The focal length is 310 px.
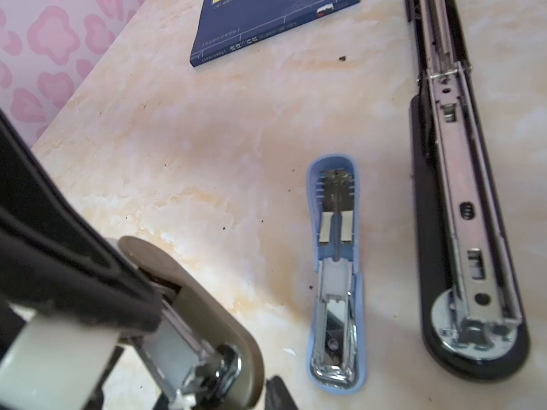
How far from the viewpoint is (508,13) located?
0.232 metres

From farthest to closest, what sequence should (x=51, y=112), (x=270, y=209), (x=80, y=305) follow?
(x=51, y=112) → (x=270, y=209) → (x=80, y=305)

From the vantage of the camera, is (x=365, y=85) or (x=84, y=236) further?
(x=365, y=85)

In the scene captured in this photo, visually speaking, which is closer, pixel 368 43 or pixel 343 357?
pixel 343 357

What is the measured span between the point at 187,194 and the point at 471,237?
19.8 cm

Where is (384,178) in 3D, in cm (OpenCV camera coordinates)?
(6.6, -1.5, 20.4)

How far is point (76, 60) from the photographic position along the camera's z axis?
553mm

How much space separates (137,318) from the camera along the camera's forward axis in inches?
2.33

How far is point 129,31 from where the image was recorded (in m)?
0.509

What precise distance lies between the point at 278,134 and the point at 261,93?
5.7 centimetres

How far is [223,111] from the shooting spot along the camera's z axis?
298 mm

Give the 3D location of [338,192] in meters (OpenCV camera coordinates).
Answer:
(0.033, -0.006, 0.175)

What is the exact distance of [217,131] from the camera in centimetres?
28.7

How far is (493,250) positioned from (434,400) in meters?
0.065

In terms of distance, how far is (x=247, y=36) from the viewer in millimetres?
329

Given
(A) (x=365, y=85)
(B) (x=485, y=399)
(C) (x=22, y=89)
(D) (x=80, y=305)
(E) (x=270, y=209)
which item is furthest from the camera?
(C) (x=22, y=89)

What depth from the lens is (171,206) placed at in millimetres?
262

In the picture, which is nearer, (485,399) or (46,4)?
(485,399)

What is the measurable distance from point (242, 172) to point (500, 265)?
0.168 meters

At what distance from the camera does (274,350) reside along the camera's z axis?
0.175 metres

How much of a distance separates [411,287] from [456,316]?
0.024 meters

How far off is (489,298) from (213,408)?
110 mm

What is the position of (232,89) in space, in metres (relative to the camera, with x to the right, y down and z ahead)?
(-0.044, -0.108, 0.310)
